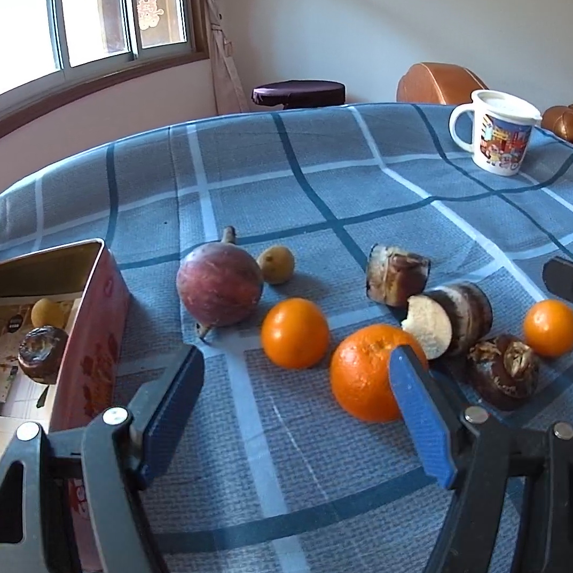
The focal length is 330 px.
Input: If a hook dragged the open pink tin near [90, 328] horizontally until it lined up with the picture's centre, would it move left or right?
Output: right
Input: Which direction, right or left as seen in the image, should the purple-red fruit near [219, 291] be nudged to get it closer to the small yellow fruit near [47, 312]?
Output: left
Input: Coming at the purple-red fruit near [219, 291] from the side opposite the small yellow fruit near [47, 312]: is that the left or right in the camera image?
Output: right
